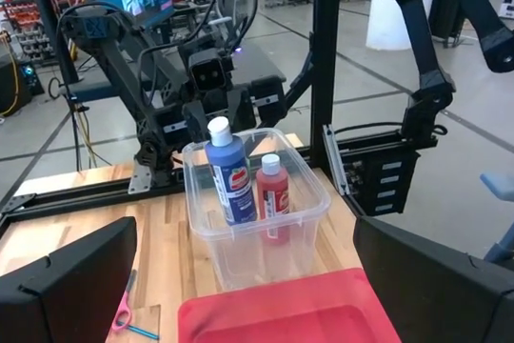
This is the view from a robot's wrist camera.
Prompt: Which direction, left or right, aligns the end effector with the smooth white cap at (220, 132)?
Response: Left.

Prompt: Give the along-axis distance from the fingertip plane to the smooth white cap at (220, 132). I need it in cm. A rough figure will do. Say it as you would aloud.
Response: Twenty-six centimetres.

